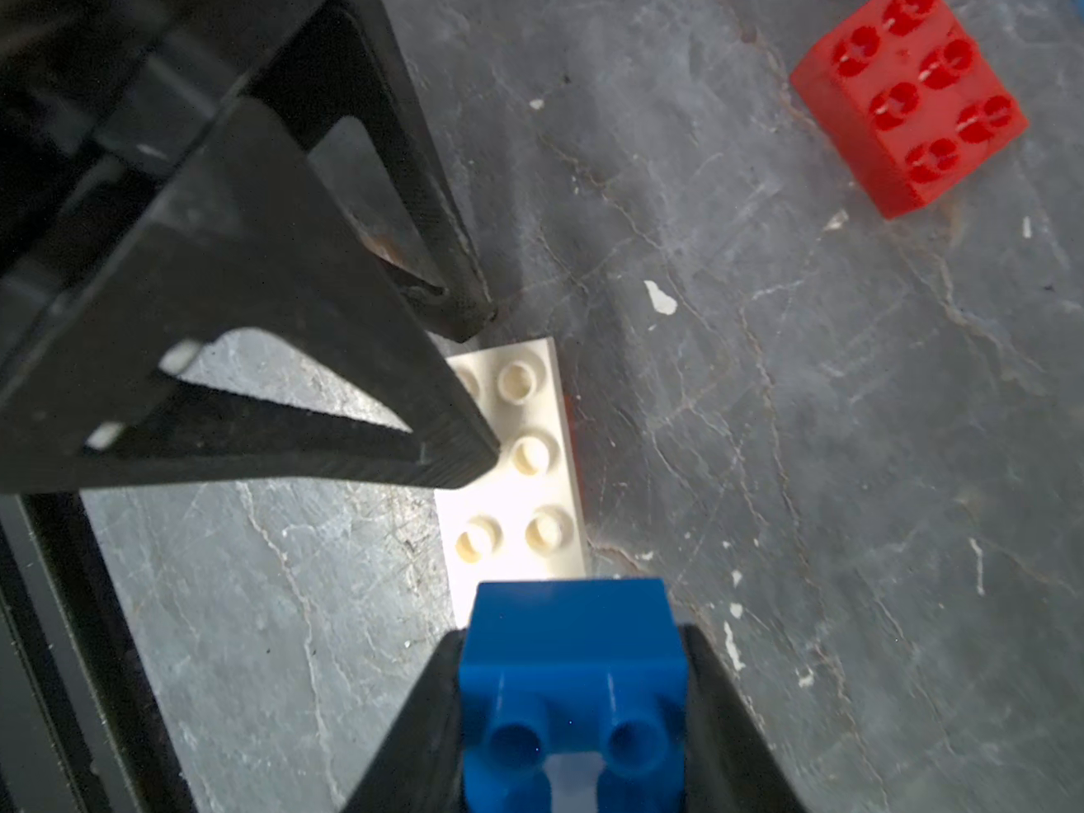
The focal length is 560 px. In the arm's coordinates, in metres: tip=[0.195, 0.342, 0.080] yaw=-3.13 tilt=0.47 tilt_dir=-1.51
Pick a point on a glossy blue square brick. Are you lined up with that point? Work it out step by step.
Glossy blue square brick: pixel (570, 669)
Where the gripper would land: (573, 657)
Offset right in the picture ≈ 0.000 m
Offset up in the picture ≈ 0.008 m (as if seen from straight overhead; perspective puts the point's pixel below the landing spot)
Picture right, in the arm's axes = (cos(yaw), sin(yaw)) = (cos(-3.13), sin(-3.13)) = (-1.000, -0.012)
Picture up, in the arm's axes = (-sin(yaw), cos(yaw)) = (0.012, -1.000)
Move = offset right × picture right + offset up × picture up = 0.000 × (-1.000, -0.012) + 0.008 × (0.012, -1.000) = (0.000, -0.008) m
New position = tip + move = (0.195, 0.342) + (0.000, -0.008) = (0.195, 0.334) m
Length of the move = √(0.000² + (-0.008)²) = 0.008 m
Lined up (within 0.02 m)? 0.008 < 0.02, so yes
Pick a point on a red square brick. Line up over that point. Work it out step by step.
Red square brick: pixel (907, 92)
Where the gripper would land: (573, 657)
Offset right in the picture ≈ 0.081 m
Offset up in the picture ≈ 0.110 m
Picture right, in the arm's axes = (cos(yaw), sin(yaw)) = (cos(-3.13), sin(-3.13)) = (-1.000, -0.012)
Picture up, in the arm's axes = (-sin(yaw), cos(yaw)) = (0.012, -1.000)
Move = offset right × picture right + offset up × picture up = 0.081 × (-1.000, -0.012) + 0.110 × (0.012, -1.000) = (-0.080, -0.111) m
New position = tip + move = (0.195, 0.342) + (-0.080, -0.111) = (0.115, 0.231) m
Length of the move = √((-0.080)² + (-0.111)²) = 0.137 m
Lined up to begin with (within 0.02 m)? 0.137 ≥ 0.02, so no
